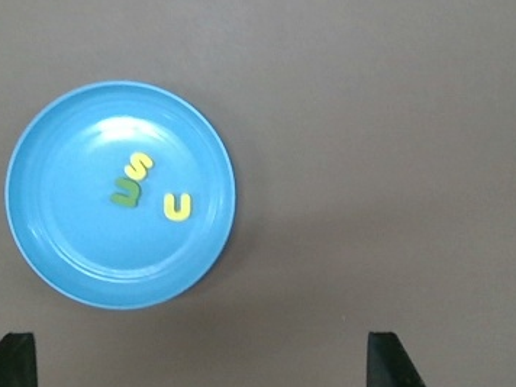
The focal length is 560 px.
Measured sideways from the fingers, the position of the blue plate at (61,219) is fifteen centimetres to the left.
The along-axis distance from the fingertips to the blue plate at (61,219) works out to thirty-three centimetres.
